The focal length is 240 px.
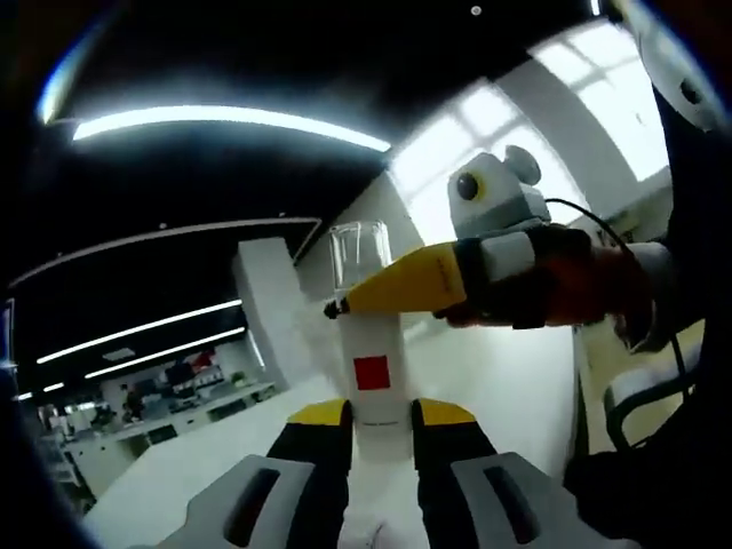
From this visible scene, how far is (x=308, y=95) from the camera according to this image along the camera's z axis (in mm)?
1684

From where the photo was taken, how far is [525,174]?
0.516ft

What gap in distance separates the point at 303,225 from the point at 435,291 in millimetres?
3897

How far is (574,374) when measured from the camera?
0.580 ft

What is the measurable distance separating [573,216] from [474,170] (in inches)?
91.02

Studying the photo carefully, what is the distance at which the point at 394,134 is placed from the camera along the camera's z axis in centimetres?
267.4

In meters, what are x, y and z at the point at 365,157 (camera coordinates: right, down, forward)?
(-0.168, -1.795, 2.962)

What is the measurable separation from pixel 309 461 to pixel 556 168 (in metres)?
2.566

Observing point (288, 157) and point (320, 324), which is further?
point (288, 157)

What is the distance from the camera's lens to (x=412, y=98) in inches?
88.02

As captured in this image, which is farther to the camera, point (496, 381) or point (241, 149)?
point (241, 149)

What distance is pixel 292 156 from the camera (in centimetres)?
239.4

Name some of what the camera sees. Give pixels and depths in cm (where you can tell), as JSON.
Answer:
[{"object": "white tabletop", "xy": [183, 486]}, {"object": "orange glove", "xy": [572, 292], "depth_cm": 13.8}, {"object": "small red square label", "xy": [370, 360], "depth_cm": 10.6}]

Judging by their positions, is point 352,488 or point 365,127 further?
point 365,127

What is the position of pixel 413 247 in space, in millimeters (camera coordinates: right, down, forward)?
(417, -481, 2785)

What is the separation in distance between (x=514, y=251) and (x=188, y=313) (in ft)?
17.214

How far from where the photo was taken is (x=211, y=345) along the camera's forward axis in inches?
176.13

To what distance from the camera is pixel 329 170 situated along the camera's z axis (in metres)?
2.949
